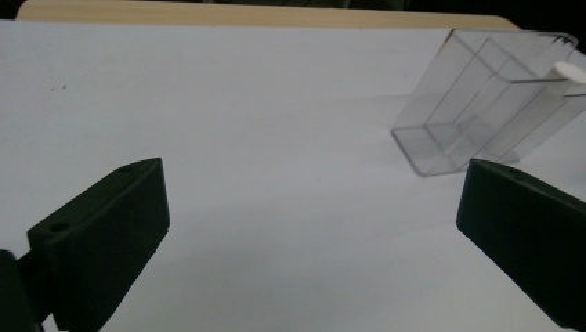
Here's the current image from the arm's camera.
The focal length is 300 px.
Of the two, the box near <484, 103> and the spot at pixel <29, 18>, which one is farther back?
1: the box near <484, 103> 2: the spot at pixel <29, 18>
2
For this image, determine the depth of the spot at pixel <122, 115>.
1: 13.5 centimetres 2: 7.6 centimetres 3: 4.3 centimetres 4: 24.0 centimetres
4
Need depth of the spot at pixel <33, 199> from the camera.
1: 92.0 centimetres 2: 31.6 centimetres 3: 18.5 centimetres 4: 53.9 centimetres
3
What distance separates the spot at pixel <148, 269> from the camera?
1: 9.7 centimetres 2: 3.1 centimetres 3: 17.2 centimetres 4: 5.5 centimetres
3
